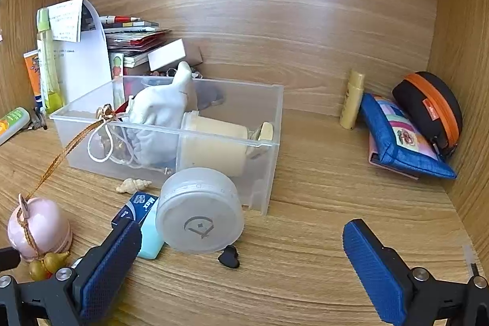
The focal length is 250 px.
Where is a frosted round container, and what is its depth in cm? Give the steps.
Pixel: (201, 212)
Edge pixels: (156, 210), (242, 210)
Span in pixels = 242 - 156 = 86 px
True span: about 6.0 cm
Distance = focal length * true span / span in pixels = 250 * 6.0 / 86 = 17.4 cm
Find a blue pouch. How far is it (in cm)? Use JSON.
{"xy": [400, 136], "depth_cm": 26.2}
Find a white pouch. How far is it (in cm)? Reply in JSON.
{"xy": [159, 114], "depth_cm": 23.4}
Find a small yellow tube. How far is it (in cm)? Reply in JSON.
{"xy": [350, 100], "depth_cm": 37.5}
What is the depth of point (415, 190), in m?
0.266
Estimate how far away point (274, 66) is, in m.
0.425
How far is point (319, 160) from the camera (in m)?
0.316
